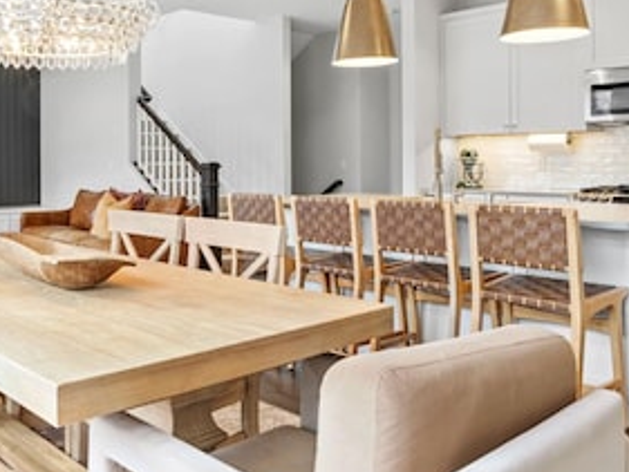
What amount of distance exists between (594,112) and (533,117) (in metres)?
0.43

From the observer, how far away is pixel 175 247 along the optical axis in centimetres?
284

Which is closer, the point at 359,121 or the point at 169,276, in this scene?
the point at 169,276

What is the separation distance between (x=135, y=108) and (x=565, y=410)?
21.1ft

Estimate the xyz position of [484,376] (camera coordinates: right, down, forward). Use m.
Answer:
(0.25, 0.21, 1.16)

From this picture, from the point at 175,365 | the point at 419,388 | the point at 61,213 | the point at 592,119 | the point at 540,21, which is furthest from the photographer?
the point at 61,213

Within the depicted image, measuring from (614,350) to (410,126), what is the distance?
2.89m

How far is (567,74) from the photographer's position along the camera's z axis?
541 centimetres

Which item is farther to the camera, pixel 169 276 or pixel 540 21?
pixel 540 21

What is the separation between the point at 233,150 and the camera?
7251 mm

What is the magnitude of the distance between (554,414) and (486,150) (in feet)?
16.6

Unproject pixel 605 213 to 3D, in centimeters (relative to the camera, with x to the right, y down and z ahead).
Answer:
(124, -12, 336)

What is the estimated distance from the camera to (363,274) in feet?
11.8

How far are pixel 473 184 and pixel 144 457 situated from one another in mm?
5199

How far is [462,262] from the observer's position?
3.63 metres

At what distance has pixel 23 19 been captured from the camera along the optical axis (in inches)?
87.5

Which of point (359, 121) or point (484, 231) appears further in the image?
point (359, 121)

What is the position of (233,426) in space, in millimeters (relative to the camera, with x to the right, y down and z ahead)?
(-364, 806, 3027)

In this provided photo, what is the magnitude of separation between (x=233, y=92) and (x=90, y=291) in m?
5.89

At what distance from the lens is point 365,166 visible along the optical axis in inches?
302

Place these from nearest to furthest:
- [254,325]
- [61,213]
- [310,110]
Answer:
[254,325] < [61,213] < [310,110]

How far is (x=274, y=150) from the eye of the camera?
665 centimetres

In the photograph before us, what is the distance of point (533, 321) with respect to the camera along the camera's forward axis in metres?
3.53
